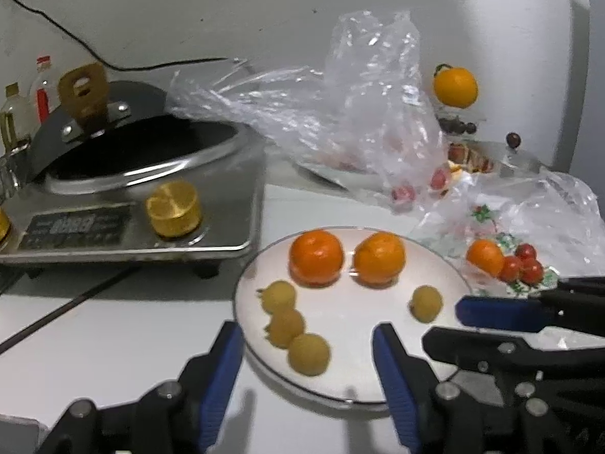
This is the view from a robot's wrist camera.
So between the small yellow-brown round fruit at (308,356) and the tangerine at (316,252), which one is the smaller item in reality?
The small yellow-brown round fruit

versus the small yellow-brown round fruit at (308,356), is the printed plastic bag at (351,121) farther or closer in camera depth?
Farther

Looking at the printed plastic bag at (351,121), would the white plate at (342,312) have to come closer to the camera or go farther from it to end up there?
Farther

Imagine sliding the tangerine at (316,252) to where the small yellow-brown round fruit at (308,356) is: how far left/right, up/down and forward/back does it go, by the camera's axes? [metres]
Left: 0.007 m, down: 0.061 m and back: 0.062 m

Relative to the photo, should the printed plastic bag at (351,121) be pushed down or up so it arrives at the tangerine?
Down

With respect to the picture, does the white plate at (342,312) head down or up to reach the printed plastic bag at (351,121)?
Up

